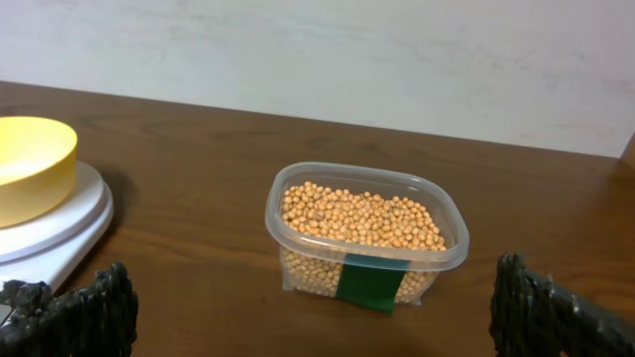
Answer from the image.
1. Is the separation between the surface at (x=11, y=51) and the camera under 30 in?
yes
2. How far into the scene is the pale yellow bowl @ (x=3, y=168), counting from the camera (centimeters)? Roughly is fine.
31 cm
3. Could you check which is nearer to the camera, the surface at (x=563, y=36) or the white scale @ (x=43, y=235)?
the white scale @ (x=43, y=235)
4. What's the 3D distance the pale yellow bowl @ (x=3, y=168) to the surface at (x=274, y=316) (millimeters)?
274 mm
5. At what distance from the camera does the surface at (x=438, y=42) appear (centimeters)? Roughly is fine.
56 cm
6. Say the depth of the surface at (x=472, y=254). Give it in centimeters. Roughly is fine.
38 cm
